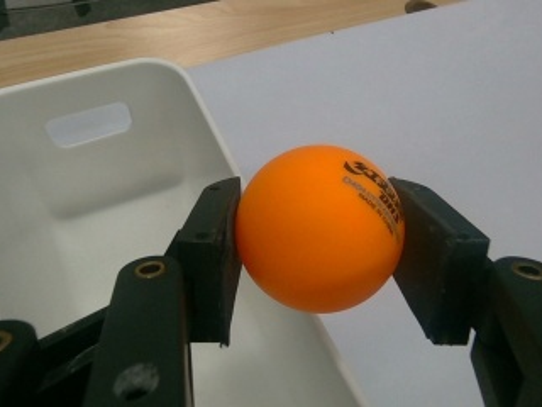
**Question:** How far away does point (273, 104) sit from the point where this was shot?
**Answer:** The depth is 12.0 inches.

**Question:** What's the distance to the bin located at (19, 185) from the camera position?
**Answer:** The depth is 7.4 inches.

**Question:** depth from camera for point (75, 231)
**Answer:** It's 9.0 inches away.

**Question:** Tell me how far into the scene point (2, 172) sits, measured from the camera.
**Answer:** Somewhere near 6.8 inches.

**Question:** Depth to point (221, 382), please.
**Answer:** About 8.0 inches from the camera.

**Question:** I'd like the distance from the camera to point (104, 172).
**Answer:** Around 8.6 inches.

**Question:** distance the bin located at (19, 185) and point (75, 231)
**Answer:** ~1.9 inches

